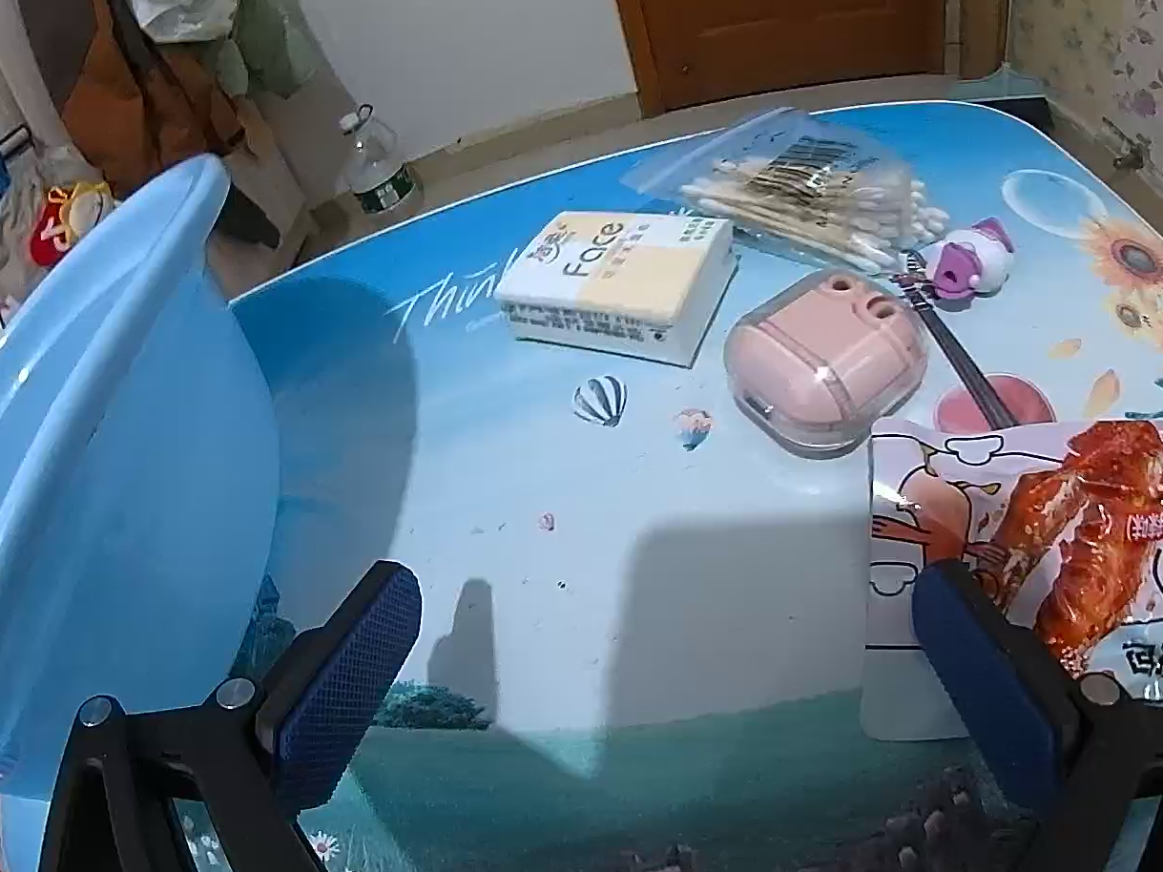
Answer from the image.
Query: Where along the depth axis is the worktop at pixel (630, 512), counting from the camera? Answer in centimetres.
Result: 14.3 centimetres
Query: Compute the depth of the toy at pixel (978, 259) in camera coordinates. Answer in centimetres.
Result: 15.5 centimetres
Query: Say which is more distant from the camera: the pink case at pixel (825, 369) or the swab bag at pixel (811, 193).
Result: the swab bag
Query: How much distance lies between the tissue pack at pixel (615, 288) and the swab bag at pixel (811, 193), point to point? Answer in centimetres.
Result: 7.0 centimetres
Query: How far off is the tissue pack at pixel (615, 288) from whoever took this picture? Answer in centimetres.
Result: 16.4 centimetres
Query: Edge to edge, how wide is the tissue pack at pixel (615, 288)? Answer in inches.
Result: 2.7 inches
